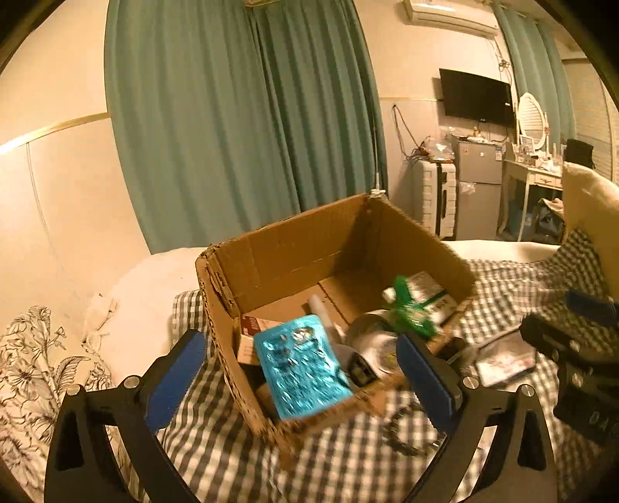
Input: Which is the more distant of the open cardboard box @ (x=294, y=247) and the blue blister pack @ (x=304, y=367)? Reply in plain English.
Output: Ranking the open cardboard box @ (x=294, y=247) and the blue blister pack @ (x=304, y=367) by depth, the farther comes out as the open cardboard box.
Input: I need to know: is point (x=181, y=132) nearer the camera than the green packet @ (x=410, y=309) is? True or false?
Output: False
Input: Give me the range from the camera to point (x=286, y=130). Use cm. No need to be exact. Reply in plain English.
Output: Looking through the camera, point (x=286, y=130) is about 185 cm away.
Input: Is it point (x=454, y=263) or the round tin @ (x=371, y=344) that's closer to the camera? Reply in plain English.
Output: For point (x=454, y=263) versus the round tin @ (x=371, y=344), closer to the camera is the round tin @ (x=371, y=344).
